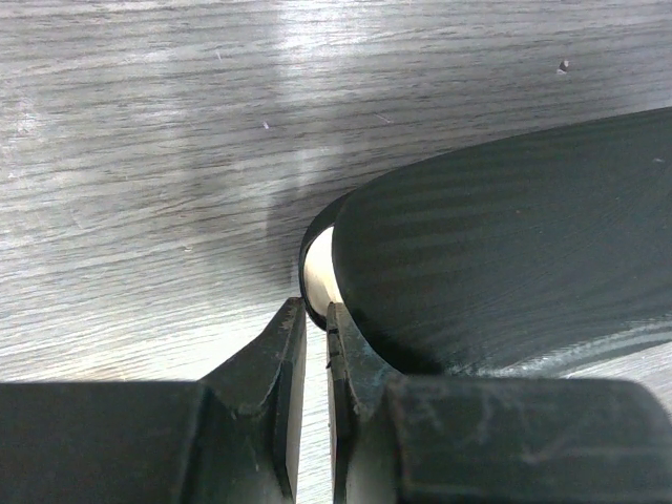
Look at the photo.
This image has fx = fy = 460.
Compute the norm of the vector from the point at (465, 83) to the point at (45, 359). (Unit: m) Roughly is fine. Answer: 0.15 meters.
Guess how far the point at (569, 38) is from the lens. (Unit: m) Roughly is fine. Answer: 0.14 meters.
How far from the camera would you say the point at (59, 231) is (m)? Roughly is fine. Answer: 0.12 meters.
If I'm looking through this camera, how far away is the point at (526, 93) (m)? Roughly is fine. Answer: 0.14 meters.
